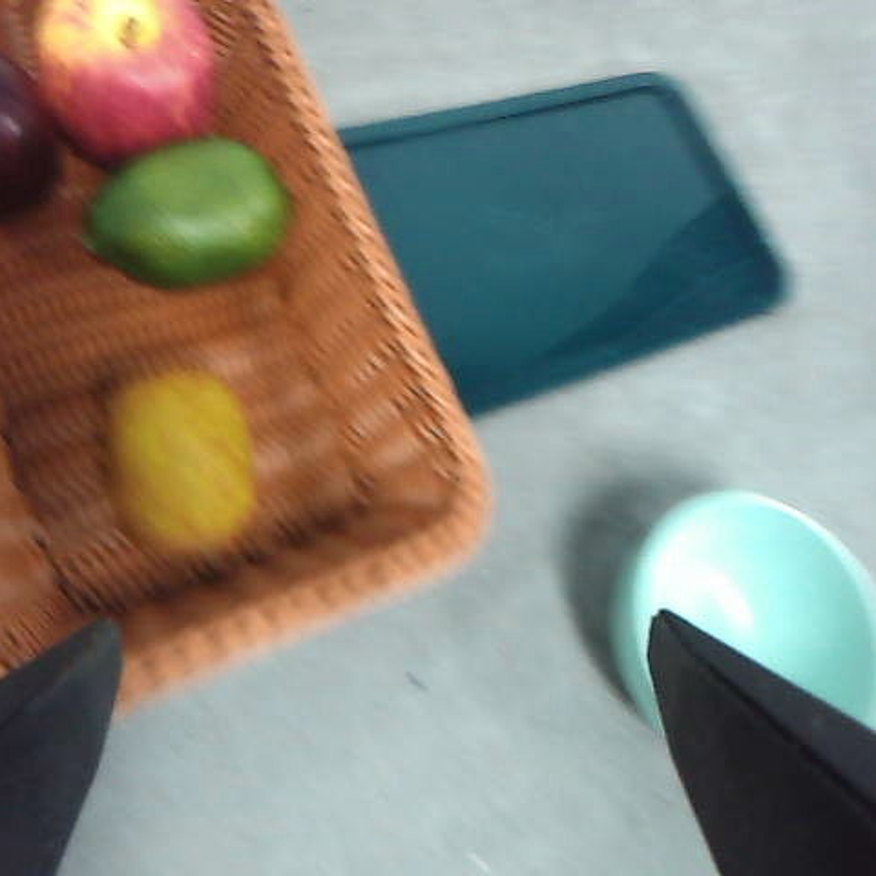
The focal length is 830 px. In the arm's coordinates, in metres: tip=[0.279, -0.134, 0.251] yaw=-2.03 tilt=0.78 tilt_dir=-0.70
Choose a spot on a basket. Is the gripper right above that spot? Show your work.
Basket: at (393, 393)
Going straight down, the gripper lands at: (256, 733)
Error right in the image ≈ 0.043 m
Error up in the image ≈ 0.128 m
Image right, in the arm's axes = (cos(yaw), sin(yaw)) = (cos(-2.03), sin(-2.03)) = (-0.443, -0.896)
Image up, in the arm's axes = (-sin(yaw), cos(yaw)) = (0.896, -0.443)
Move = error right × image right + error up × image up = 0.043 × (-0.443, -0.896) + 0.128 × (0.896, -0.443) = (0.096, -0.095) m
New position = tip + move = (0.279, -0.134) + (0.096, -0.095) = (0.375, -0.229) m
Length of the move = √(0.096² + (-0.095)²) = 0.135 m
Lined up (within 0.02 m)? 0.135 ≥ 0.02, so no
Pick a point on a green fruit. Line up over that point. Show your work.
Green fruit: at (190, 212)
Going straight down, the gripper lands at: (256, 733)
Error right in the image ≈ -0.043 m
Error up in the image ≈ 0.189 m
Image right, in the arm's axes = (cos(yaw), sin(yaw)) = (cos(-2.03), sin(-2.03)) = (-0.443, -0.896)
Image up, in the arm's axes = (-sin(yaw), cos(yaw)) = (0.896, -0.443)
Move = error right × image right + error up × image up = -0.043 × (-0.443, -0.896) + 0.189 × (0.896, -0.443) = (0.188, -0.045) m
New position = tip + move = (0.279, -0.134) + (0.188, -0.045) = (0.467, -0.179) m
Length of the move = √(0.188² + (-0.045)²) = 0.193 m
Lined up to begin with (within 0.02 m)? 0.193 ≥ 0.02, so no
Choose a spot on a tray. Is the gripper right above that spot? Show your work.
Tray: at (564, 229)
Going straight down, the gripper lands at: (256, 733)
Error right in the image ≈ 0.149 m
Error up in the image ≈ 0.258 m
Image right, in the arm's axes = (cos(yaw), sin(yaw)) = (cos(-2.03), sin(-2.03)) = (-0.443, -0.896)
Image up, in the arm's axes = (-sin(yaw), cos(yaw)) = (0.896, -0.443)
Move = error right × image right + error up × image up = 0.149 × (-0.443, -0.896) + 0.258 × (0.896, -0.443) = (0.165, -0.248) m
New position = tip + move = (0.279, -0.134) + (0.165, -0.248) = (0.444, -0.382) m
Length of the move = √(0.165² + (-0.248)²) = 0.298 m
Lined up (within 0.02 m)? 0.298 ≥ 0.02, so no
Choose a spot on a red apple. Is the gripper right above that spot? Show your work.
Red apple: at (128, 72)
Going straight down, the gripper lands at: (256, 733)
Error right in the image ≈ -0.071 m
Error up in the image ≈ 0.234 m
Image right, in the arm's axes = (cos(yaw), sin(yaw)) = (cos(-2.03), sin(-2.03)) = (-0.443, -0.896)
Image up, in the arm's axes = (-sin(yaw), cos(yaw)) = (0.896, -0.443)
Move = error right × image right + error up × image up = -0.071 × (-0.443, -0.896) + 0.234 × (0.896, -0.443) = (0.241, -0.040) m
New position = tip + move = (0.279, -0.134) + (0.241, -0.040) = (0.520, -0.174) m
Length of the move = √(0.241² + (-0.040)²) = 0.244 m
Lined up (within 0.02 m)? 0.244 ≥ 0.02, so no
